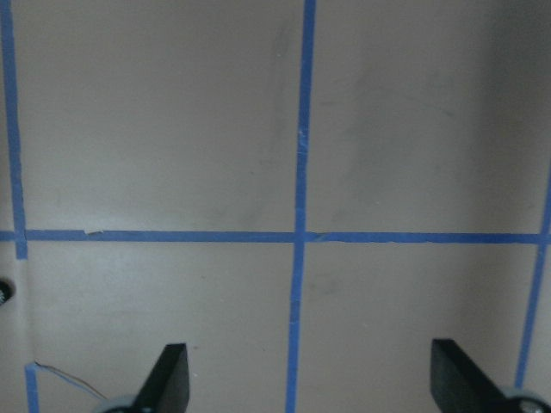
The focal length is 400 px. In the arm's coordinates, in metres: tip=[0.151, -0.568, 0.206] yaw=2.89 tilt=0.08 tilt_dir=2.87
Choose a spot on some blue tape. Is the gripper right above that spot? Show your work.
Blue tape: at (6, 21)
Where the gripper would land: (274, 247)
Offset right in the image ~ -0.213 m
Offset up in the image ~ 0.193 m
Image right, in the arm's axes = (cos(yaw), sin(yaw)) = (cos(2.89), sin(2.89)) = (-0.969, 0.249)
Image up, in the arm's axes = (-sin(yaw), cos(yaw)) = (-0.249, -0.969)
Move = offset right * image right + offset up * image up = -0.213 * (-0.969, 0.249) + 0.193 * (-0.249, -0.969) = (0.158, -0.240) m
New position = tip + move = (0.151, -0.568) + (0.158, -0.240) = (0.309, -0.808) m
Length of the move = sqrt(0.158**2 + (-0.240)**2) = 0.287 m
Lined up (within 0.02 m)? 0.287 >= 0.02, so no
